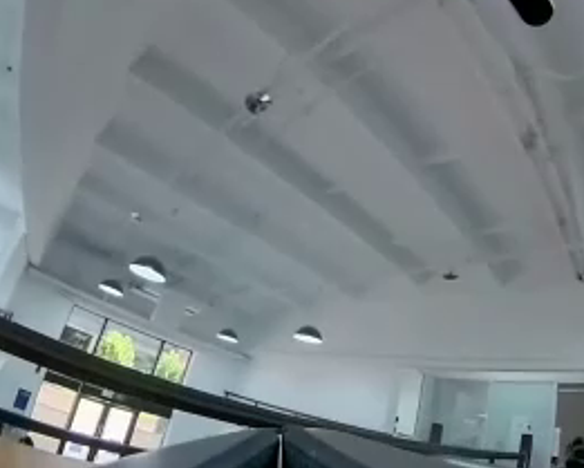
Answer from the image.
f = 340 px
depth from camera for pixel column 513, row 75 2.25m
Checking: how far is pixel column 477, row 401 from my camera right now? 5.38m
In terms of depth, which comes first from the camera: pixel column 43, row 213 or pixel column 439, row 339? pixel column 43, row 213
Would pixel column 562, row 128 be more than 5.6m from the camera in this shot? no
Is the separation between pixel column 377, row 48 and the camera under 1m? no
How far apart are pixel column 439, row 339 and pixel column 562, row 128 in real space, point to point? 3.94m
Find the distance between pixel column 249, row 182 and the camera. 4.60m
